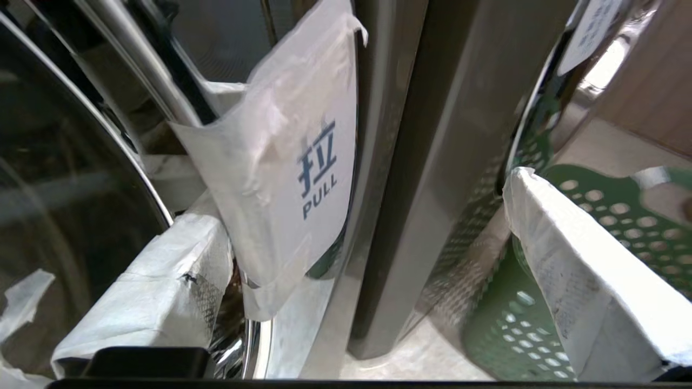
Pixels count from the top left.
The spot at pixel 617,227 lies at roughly 0.551 m from the camera.
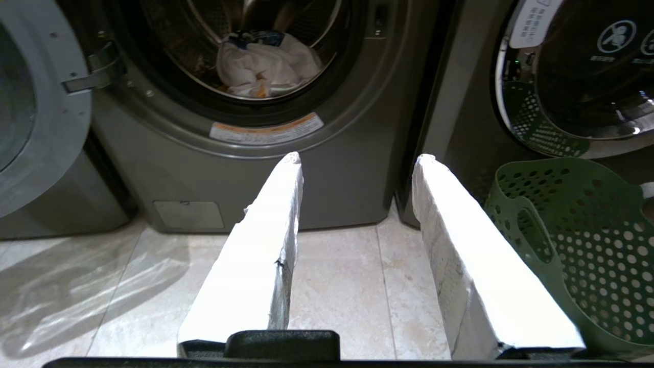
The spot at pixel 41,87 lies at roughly 0.503 m from the camera.
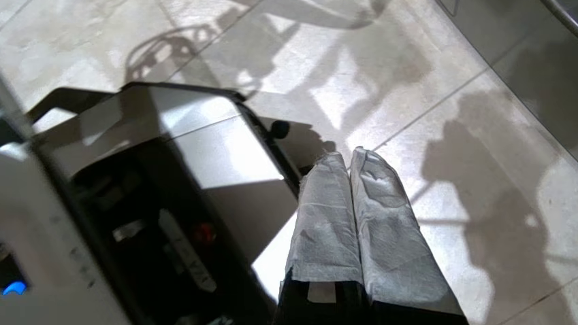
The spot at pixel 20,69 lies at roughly 0.976 m from the camera.
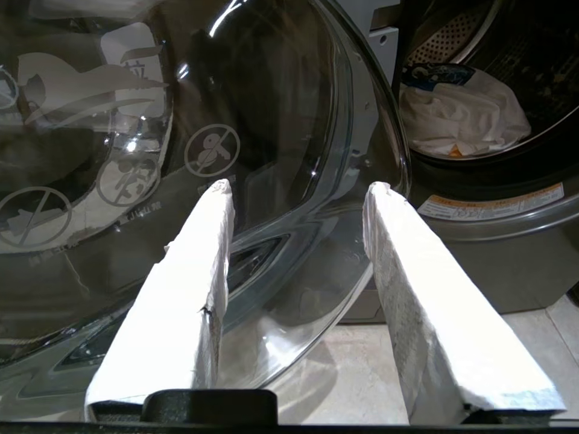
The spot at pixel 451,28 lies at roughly 0.993 m from the camera.
